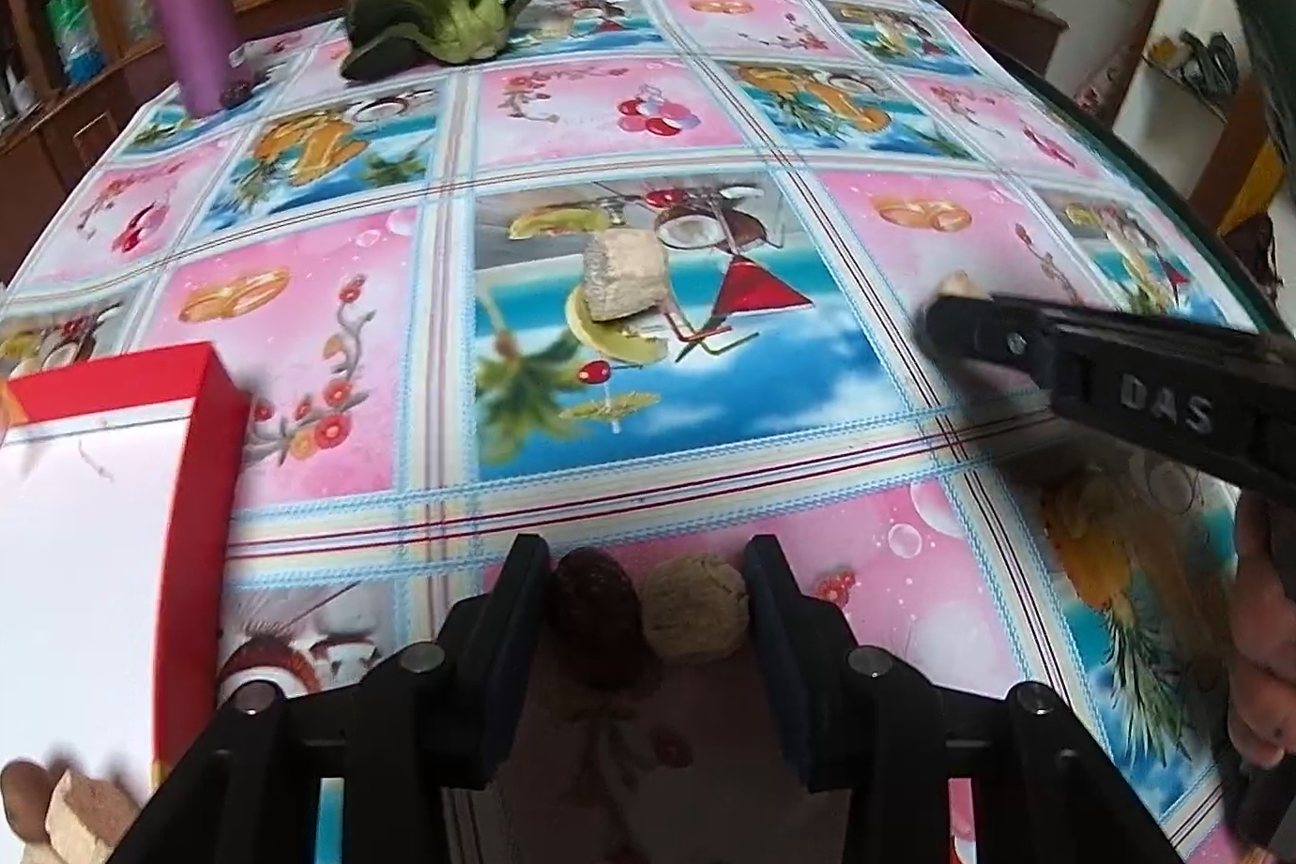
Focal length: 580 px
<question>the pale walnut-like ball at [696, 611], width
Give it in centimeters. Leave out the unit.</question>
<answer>2.1</answer>
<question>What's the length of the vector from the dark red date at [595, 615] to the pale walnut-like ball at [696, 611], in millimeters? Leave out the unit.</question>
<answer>20</answer>
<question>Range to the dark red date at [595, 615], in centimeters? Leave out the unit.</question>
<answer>10.6</answer>
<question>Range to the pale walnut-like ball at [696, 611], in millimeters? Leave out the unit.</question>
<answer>106</answer>
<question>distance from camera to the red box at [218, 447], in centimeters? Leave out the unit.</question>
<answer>12.4</answer>
